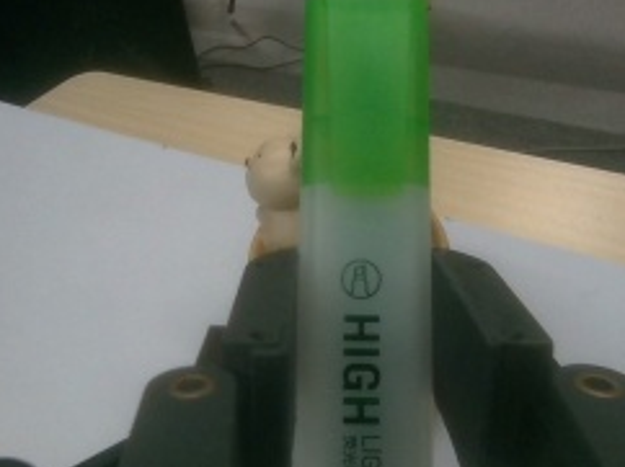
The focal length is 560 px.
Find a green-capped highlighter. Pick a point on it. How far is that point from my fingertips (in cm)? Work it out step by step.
Where the fingertips would meet: pixel (358, 290), depth ≈ 11.2 cm
Green-capped highlighter: pixel (362, 452), depth ≈ 8.6 cm
Forward = object depth - fingertip depth = 8.6 - 11.2 = -2.6 cm
Right of the fingertips ≈ -0.1 cm
Down from the fingertips ≈ 2.4 cm
Distance = √(forward² + right² + down²) = √((-2.6)² + (-0.1)² + 2.4²) = 3.5 cm
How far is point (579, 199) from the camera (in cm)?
33.2
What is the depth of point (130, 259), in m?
0.307
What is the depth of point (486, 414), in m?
0.075
